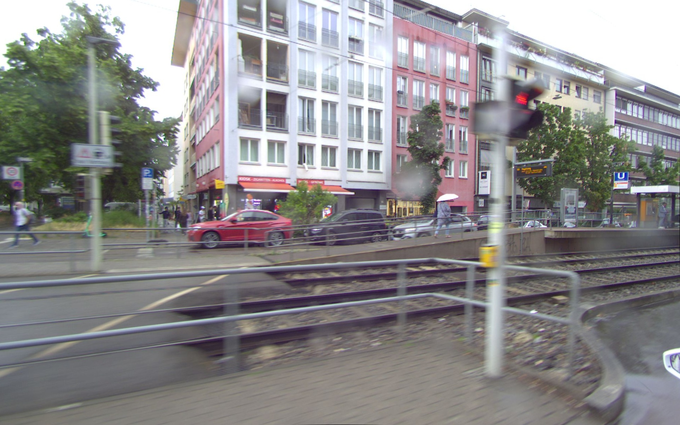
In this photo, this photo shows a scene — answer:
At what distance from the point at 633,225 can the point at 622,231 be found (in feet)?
20.1

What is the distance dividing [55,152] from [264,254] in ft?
53.0

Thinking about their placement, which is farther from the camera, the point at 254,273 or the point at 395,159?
the point at 395,159

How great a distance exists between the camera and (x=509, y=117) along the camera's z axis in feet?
10.5

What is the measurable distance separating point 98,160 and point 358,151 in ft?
62.2

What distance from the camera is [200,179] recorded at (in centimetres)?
2745

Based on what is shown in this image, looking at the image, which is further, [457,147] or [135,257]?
[457,147]

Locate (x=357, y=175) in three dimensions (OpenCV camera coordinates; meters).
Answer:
(1.11, -2.70, 25.02)

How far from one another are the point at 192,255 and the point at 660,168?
5335 cm

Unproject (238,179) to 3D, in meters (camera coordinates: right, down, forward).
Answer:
(-6.11, -2.02, 20.55)

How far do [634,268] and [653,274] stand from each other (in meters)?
1.24

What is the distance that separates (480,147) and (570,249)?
58.3 ft

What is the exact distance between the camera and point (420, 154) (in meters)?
24.1

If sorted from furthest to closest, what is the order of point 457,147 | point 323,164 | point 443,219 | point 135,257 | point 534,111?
point 457,147
point 323,164
point 443,219
point 135,257
point 534,111

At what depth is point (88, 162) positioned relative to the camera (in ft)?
26.5

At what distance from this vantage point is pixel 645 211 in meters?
24.7

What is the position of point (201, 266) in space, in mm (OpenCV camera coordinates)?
(-3613, 1266, 8936)

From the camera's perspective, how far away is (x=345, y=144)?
24.4 m

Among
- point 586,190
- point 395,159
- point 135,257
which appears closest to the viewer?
point 135,257

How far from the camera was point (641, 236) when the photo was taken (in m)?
21.9

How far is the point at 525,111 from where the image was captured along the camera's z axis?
123 inches

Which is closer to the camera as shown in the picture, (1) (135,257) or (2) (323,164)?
(1) (135,257)

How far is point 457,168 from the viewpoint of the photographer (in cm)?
3041
